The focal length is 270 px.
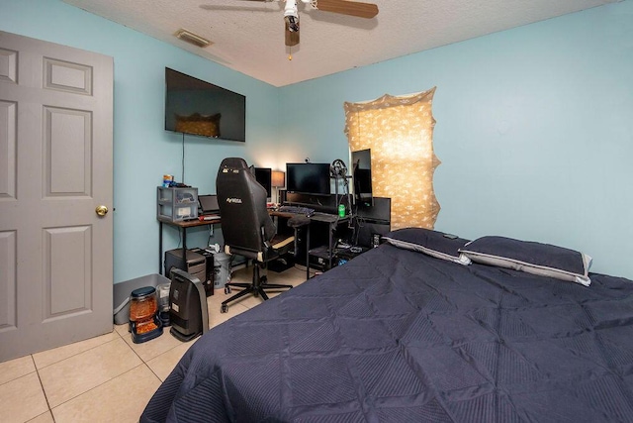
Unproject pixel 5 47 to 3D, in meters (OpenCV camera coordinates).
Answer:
(-1.98, -1.04, 1.73)

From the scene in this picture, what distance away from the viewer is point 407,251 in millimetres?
2377

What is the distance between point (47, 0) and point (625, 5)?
14.1 ft

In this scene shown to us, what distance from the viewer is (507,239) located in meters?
2.16

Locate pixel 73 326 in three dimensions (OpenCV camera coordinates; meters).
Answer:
(-1.80, 0.85, 2.03)

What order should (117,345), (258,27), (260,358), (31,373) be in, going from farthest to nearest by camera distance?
1. (258,27)
2. (117,345)
3. (31,373)
4. (260,358)

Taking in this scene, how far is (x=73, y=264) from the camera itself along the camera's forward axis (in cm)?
203

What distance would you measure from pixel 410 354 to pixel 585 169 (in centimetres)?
228

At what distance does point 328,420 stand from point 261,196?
186cm

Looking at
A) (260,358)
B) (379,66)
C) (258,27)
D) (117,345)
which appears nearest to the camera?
(260,358)

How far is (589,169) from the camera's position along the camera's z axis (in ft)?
6.95

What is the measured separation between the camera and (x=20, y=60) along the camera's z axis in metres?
1.78

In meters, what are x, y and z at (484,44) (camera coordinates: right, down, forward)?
(1.54, -1.54, 2.51)

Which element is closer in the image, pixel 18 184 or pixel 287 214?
pixel 18 184

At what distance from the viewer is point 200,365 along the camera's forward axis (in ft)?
3.03

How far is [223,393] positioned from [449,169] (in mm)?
2704

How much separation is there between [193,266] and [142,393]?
46.5 inches

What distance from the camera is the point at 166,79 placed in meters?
2.64

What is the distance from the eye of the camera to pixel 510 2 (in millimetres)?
2025

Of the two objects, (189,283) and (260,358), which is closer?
(260,358)

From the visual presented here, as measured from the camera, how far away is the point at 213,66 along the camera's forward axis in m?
3.27

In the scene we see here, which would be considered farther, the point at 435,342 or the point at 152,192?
the point at 152,192

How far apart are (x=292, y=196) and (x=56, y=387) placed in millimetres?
2796
